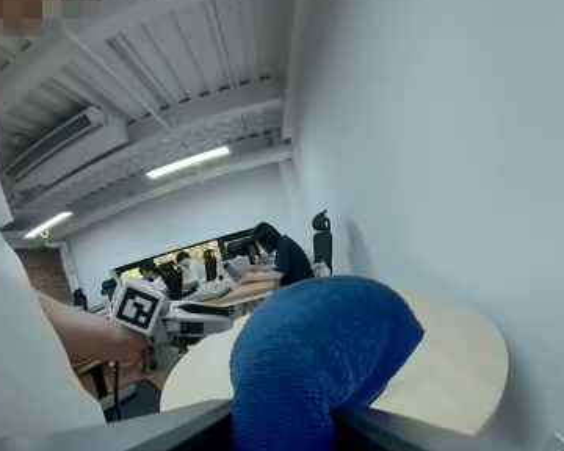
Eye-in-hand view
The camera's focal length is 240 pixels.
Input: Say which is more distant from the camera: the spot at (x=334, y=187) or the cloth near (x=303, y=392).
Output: the spot at (x=334, y=187)
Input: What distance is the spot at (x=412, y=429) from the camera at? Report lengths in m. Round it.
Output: Roughly 0.05 m.
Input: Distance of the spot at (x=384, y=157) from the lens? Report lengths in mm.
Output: The camera is 1154 mm from the spot at (x=384, y=157).
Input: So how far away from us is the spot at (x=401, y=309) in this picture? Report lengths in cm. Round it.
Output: It's about 10 cm away.
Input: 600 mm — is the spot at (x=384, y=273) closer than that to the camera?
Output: No.
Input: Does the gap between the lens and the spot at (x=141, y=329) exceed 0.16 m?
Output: Yes.
